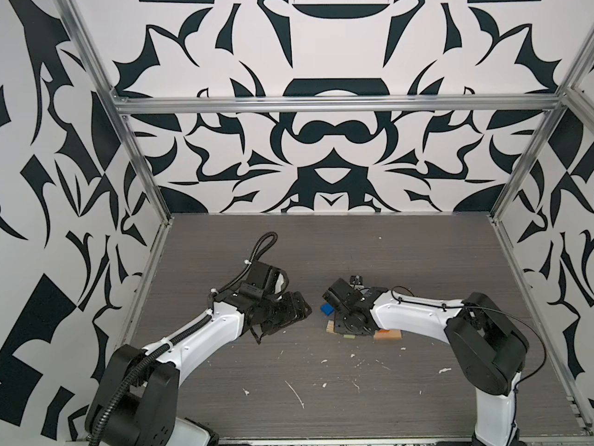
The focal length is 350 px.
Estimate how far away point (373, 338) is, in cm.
93.7
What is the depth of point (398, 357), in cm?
91.2
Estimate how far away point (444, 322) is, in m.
0.537
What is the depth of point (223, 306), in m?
0.624
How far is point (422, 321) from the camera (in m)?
0.584
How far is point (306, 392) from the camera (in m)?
0.854
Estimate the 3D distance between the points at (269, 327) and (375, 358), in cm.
29.9
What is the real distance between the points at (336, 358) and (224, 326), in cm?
41.4
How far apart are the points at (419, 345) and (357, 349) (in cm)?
16.4
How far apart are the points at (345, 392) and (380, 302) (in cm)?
31.6
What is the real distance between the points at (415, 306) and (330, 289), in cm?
21.7
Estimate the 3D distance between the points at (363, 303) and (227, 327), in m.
0.268
